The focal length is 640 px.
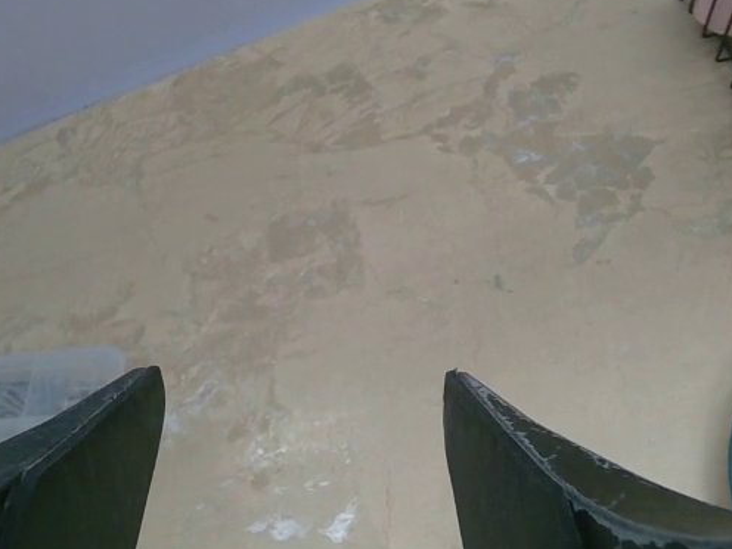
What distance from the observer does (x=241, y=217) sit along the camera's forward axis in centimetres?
52.3

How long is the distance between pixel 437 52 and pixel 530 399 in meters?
0.316

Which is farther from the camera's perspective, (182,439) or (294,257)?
(294,257)

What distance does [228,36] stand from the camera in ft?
2.035

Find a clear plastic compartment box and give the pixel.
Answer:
(16, 388)

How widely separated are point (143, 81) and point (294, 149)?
0.659ft

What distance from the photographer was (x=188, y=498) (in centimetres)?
42.4

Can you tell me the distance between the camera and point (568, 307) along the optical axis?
0.432 m

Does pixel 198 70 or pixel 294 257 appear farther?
pixel 198 70

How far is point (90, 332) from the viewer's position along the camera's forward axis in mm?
501

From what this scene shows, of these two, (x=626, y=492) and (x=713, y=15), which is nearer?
(x=626, y=492)

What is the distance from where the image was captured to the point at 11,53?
1.905 feet

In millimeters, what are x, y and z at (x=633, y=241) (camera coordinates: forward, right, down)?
(445, 183, -23)

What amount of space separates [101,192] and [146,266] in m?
0.103

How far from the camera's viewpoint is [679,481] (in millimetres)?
372

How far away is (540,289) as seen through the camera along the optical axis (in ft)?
1.450

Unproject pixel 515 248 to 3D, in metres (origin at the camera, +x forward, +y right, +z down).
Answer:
(0.460, 0.106, -0.018)

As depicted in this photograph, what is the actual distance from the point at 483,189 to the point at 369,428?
0.198 m
